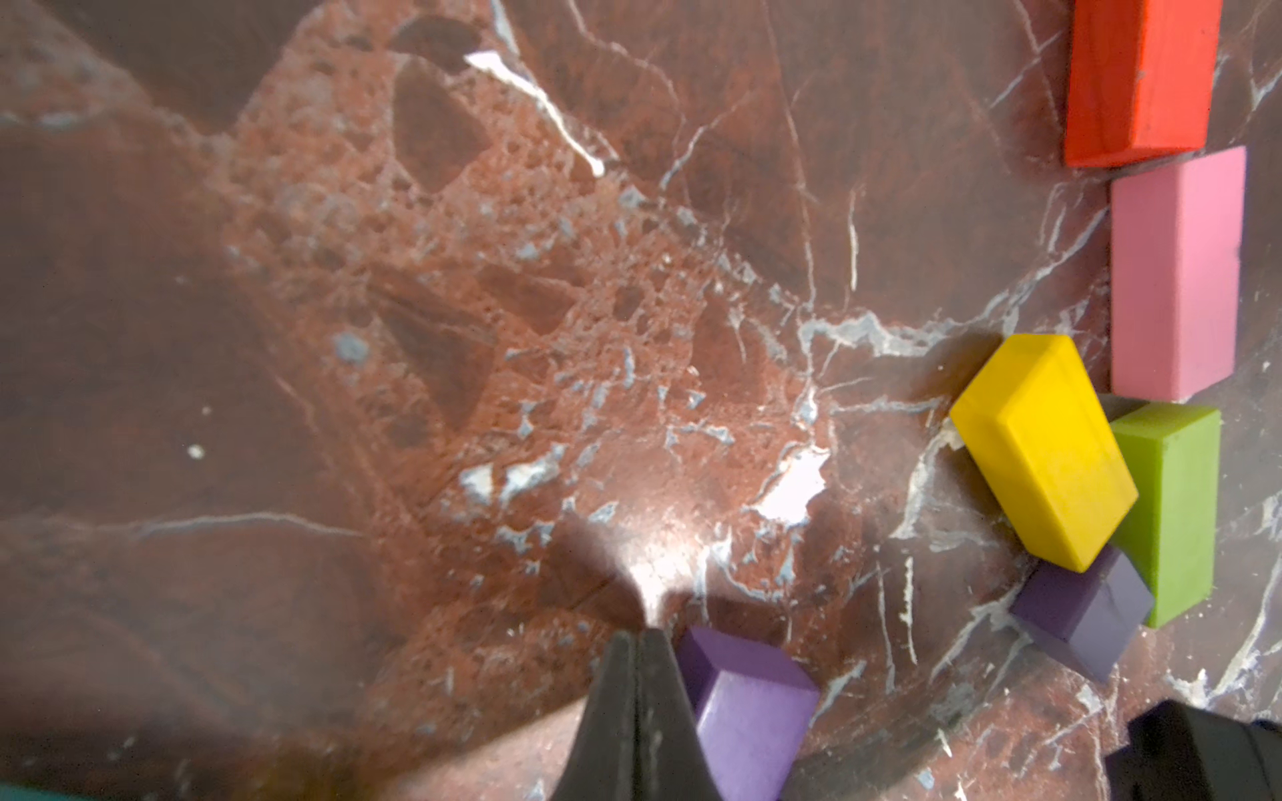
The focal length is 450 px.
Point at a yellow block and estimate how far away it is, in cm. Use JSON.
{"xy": [1030, 421], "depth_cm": 10.9}
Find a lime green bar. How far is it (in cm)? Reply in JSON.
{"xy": [1168, 438], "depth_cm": 12.8}
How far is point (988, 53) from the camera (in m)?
0.11
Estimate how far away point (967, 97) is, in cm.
10.7
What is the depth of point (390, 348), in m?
0.08
